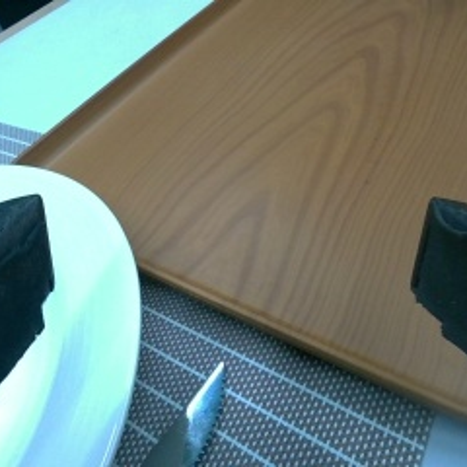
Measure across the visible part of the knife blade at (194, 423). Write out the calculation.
Physical span ~ 1.0 cm
Endpoints: (182, 414), (208, 434)
Span in pixels = sqrt((208 - 182)**2 + (434 - 414)**2) = 33 px
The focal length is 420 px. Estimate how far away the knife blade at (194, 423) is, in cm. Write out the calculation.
Distance = focal length * physical span / span in pixels = 420 * 1.0 / 33 = 12.7 cm
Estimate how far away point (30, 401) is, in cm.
14.4
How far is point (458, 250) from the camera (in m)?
0.080
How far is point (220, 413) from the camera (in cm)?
13.5
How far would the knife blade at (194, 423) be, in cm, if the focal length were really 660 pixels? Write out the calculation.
Distance = focal length * physical span / span in pixels = 660 * 1.0 / 33 = 20.0 cm
